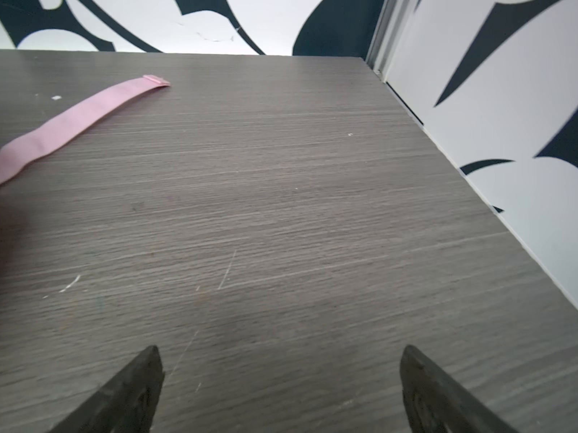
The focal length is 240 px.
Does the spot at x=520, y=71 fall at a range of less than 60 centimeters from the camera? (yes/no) Yes
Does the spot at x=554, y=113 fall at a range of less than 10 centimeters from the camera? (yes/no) No
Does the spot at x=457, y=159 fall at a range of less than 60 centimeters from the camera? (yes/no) Yes
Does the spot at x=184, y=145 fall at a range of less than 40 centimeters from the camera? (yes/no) Yes
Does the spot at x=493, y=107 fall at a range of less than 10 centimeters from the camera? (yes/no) No
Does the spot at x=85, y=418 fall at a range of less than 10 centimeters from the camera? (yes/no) Yes
